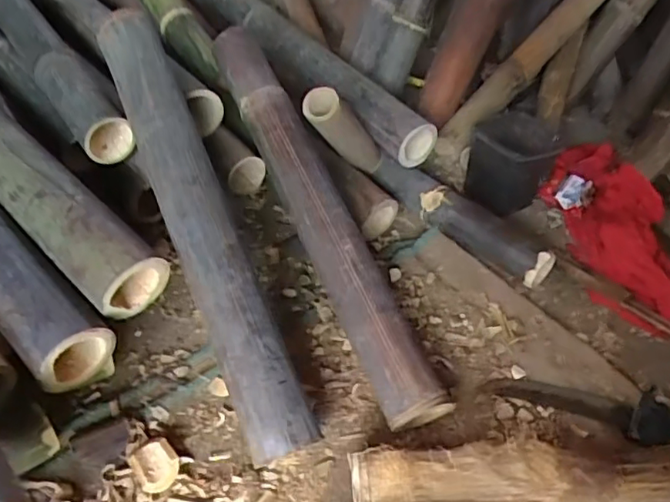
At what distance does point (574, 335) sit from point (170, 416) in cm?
51.8

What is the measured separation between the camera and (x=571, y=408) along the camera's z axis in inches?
27.01

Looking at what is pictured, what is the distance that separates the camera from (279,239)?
851 millimetres

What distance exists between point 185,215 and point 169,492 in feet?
0.90

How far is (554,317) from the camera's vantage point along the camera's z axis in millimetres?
806

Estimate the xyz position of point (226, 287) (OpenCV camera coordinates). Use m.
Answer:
(-0.110, 0.037, 0.598)

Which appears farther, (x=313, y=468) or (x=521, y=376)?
(x=521, y=376)

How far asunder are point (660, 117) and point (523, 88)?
0.23 meters

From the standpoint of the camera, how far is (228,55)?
2.825 ft

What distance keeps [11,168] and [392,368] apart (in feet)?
1.51

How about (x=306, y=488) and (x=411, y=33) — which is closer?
(x=306, y=488)

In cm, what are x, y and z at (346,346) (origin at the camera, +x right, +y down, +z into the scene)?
(1.5, 11.7, 72.2)

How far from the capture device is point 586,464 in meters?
0.56

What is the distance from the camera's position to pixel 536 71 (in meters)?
1.09

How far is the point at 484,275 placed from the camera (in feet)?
2.74

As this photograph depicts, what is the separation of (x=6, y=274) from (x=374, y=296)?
37.1 cm

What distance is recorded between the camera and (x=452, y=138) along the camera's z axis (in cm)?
102.7

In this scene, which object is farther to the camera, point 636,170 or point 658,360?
point 636,170

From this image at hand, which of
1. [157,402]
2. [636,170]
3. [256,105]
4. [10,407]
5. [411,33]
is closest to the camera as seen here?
[10,407]

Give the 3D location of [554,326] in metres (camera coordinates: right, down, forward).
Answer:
(0.291, 0.099, 0.785)

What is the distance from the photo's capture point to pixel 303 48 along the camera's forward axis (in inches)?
40.62

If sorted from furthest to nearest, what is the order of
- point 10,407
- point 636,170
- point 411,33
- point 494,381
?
point 411,33
point 636,170
point 494,381
point 10,407

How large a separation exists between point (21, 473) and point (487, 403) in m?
0.48
